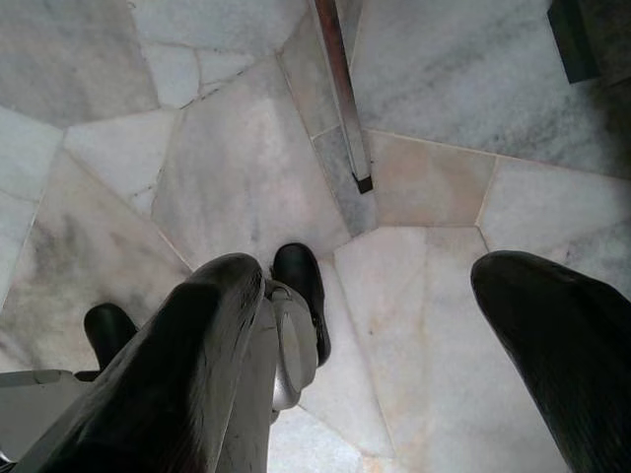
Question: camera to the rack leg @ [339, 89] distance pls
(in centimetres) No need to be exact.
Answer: 44 centimetres

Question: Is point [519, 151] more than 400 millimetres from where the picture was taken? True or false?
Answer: true

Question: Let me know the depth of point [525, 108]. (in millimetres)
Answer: 615 millimetres

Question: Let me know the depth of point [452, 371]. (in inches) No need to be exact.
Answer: 25 inches

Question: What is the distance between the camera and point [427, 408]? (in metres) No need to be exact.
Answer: 0.64 metres

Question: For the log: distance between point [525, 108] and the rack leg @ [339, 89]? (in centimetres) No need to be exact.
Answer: 35 centimetres

